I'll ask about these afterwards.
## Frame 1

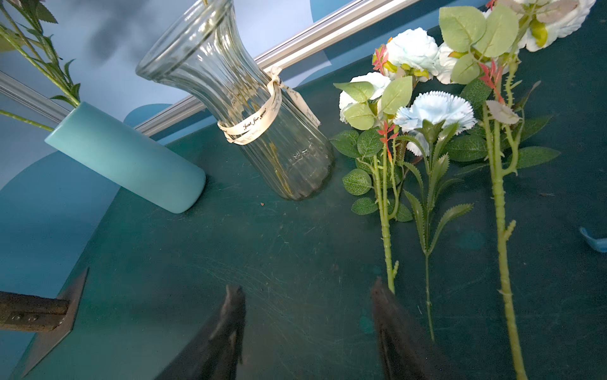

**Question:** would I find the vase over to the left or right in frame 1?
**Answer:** left

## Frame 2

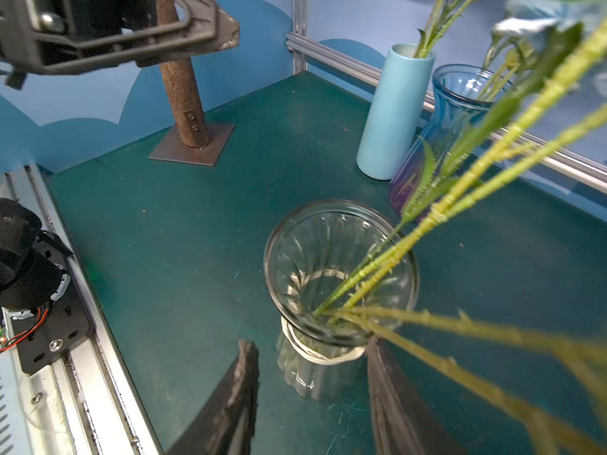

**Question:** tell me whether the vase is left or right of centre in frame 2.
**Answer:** right

